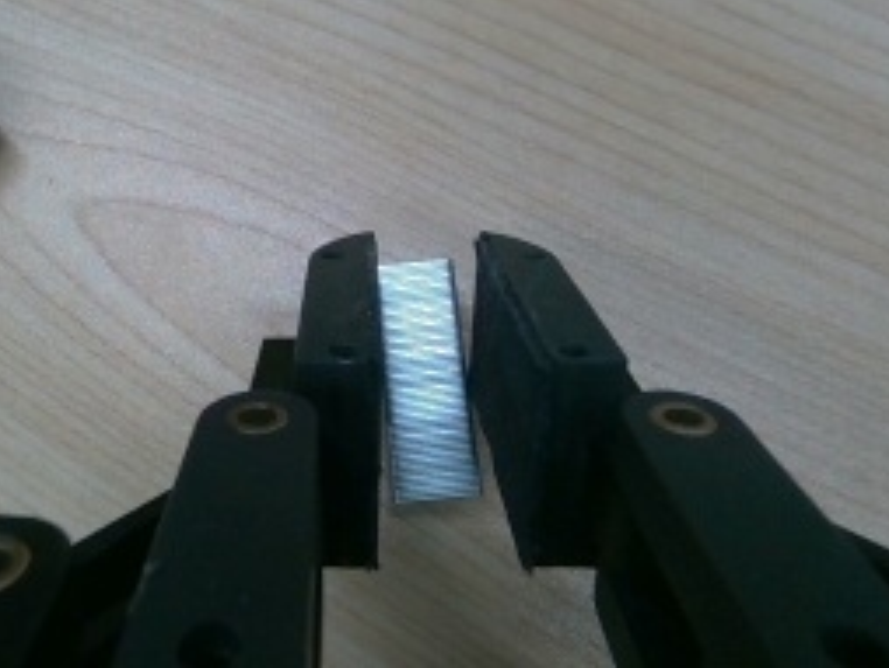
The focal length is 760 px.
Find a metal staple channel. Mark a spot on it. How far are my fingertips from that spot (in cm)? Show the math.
Where the fingertips would meet: pixel (422, 291), depth ~ 11.2 cm
Metal staple channel: pixel (432, 449), depth ~ 9.4 cm
Ahead = object depth - fingertip depth = 9.4 - 11.2 = -1.8 cm
Right of the fingertips ~ 0.0 cm
Down from the fingertips ~ 1.8 cm
Distance = sqrt(ahead**2 + right**2 + down**2) = sqrt((-1.8)**2 + 0.0**2 + 1.8**2) = 2.5 cm
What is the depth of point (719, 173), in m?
0.128
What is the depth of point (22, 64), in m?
0.141
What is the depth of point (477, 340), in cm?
9.6
